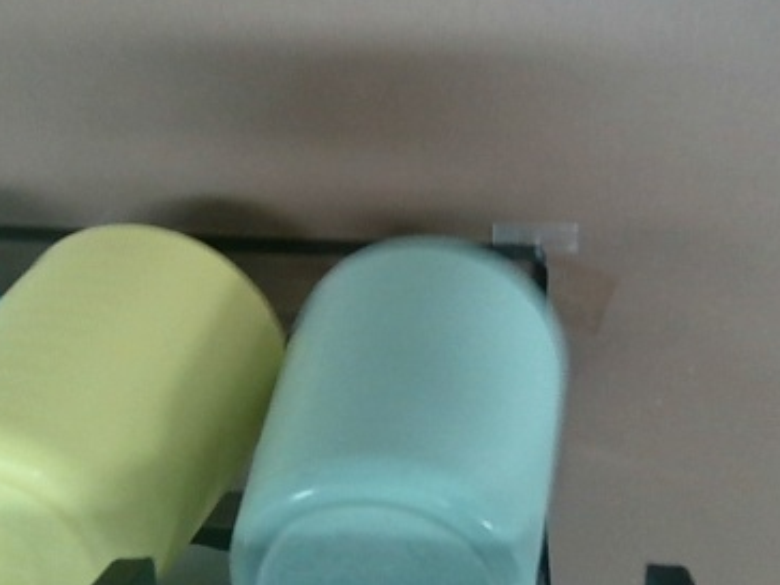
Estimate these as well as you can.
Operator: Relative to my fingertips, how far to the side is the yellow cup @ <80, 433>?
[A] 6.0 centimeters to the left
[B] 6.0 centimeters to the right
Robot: [A]
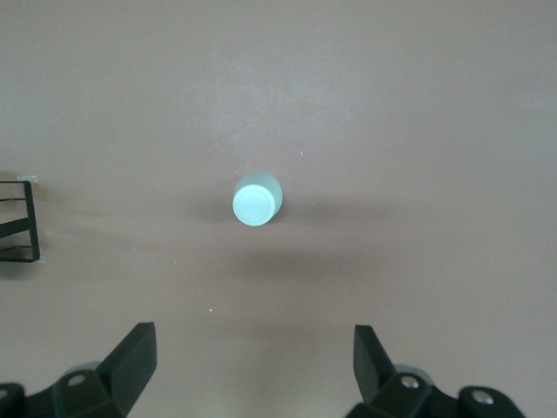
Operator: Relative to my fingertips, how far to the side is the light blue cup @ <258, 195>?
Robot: 1.6 centimeters to the left.
